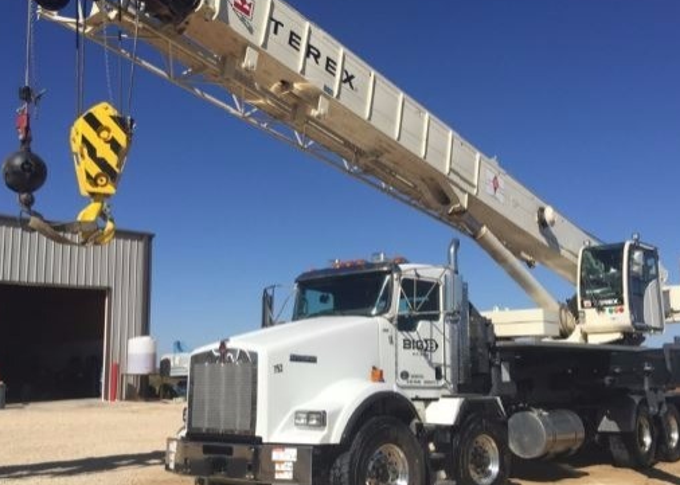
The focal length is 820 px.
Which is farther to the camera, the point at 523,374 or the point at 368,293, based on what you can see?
the point at 523,374

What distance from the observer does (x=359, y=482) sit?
8505mm

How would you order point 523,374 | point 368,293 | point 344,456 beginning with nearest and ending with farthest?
1. point 344,456
2. point 368,293
3. point 523,374

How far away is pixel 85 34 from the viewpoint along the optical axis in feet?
31.3

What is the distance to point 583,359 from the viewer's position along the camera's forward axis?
13.8 meters

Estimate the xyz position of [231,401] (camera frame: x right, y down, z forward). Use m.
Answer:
(-1.17, 1.72, 8.99)

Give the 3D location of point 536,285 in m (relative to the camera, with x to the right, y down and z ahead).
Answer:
(3.22, 0.70, 13.50)

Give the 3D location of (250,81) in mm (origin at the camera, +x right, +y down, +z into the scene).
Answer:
(-1136, -2051, 10461)

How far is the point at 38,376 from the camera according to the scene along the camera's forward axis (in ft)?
126

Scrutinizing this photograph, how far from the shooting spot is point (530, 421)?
38.5 ft

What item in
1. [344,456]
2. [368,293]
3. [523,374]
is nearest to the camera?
[344,456]

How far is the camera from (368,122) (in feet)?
37.0

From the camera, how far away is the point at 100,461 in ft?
46.4

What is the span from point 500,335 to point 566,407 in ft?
5.51

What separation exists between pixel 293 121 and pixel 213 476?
15.6 ft

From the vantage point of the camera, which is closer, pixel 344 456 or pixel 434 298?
pixel 344 456

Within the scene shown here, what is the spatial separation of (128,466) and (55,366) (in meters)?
27.6

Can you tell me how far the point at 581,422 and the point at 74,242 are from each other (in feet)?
26.7

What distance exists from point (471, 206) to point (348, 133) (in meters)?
2.68

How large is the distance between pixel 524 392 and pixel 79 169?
24.8 ft

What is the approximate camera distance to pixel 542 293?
13552 millimetres

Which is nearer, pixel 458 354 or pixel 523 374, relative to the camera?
pixel 458 354

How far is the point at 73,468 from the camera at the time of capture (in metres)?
13.3
